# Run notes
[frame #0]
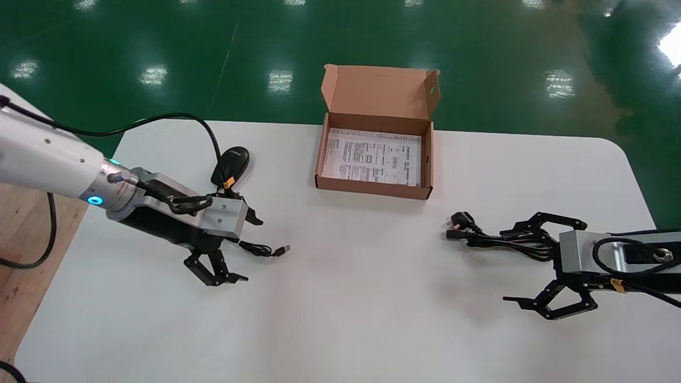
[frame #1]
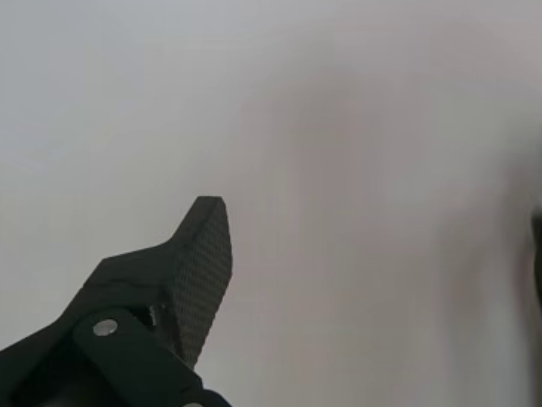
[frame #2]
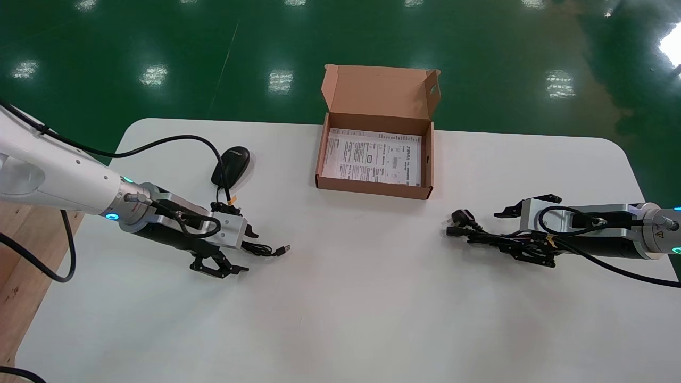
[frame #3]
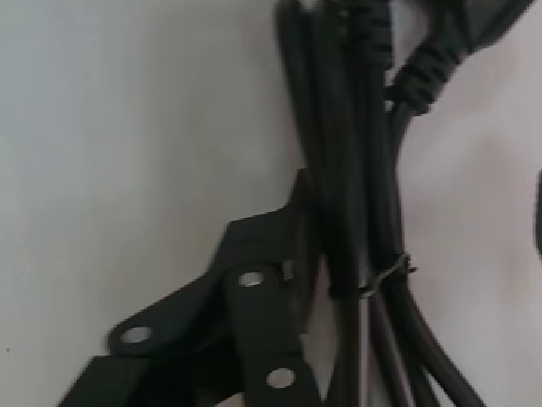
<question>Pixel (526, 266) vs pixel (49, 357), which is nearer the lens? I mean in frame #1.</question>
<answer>pixel (49, 357)</answer>
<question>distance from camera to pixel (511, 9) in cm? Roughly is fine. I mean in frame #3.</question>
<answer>15</answer>
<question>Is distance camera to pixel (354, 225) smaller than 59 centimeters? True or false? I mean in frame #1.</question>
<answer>True</answer>
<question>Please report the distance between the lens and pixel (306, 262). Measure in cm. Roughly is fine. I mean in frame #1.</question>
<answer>24</answer>
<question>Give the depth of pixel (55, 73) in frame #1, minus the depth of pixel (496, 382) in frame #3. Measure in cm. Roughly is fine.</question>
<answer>9</answer>
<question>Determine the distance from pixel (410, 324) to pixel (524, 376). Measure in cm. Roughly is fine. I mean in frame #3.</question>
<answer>4</answer>
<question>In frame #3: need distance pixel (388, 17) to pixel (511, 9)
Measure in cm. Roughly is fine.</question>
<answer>3</answer>
